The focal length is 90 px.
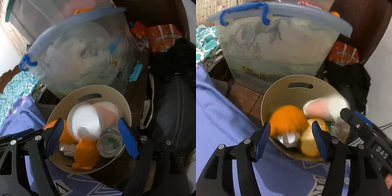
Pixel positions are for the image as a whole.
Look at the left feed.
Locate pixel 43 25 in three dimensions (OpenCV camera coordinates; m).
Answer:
(-0.175, -0.242, 0.198)

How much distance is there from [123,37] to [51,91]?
45.4cm

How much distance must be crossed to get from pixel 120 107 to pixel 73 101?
0.147 m

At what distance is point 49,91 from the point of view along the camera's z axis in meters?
0.538

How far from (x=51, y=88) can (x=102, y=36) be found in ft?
1.116

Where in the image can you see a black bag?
(181, 113)

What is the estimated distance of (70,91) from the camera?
329 mm

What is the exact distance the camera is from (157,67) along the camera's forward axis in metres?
0.426

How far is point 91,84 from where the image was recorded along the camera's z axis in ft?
0.859

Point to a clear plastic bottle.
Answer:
(109,145)

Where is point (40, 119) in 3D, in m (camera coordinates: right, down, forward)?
(-0.222, 0.086, 0.310)

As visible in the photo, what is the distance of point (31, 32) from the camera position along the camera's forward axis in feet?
0.748

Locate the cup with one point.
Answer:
(88, 120)

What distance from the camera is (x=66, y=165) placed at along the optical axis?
14.8cm

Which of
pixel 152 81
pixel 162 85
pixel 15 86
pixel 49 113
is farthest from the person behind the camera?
pixel 15 86

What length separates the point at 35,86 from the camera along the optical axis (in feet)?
1.547

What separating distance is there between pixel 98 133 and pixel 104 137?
0.047 ft

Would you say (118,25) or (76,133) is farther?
(118,25)

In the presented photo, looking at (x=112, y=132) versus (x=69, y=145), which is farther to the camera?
(x=69, y=145)

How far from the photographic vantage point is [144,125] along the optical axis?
0.357 meters
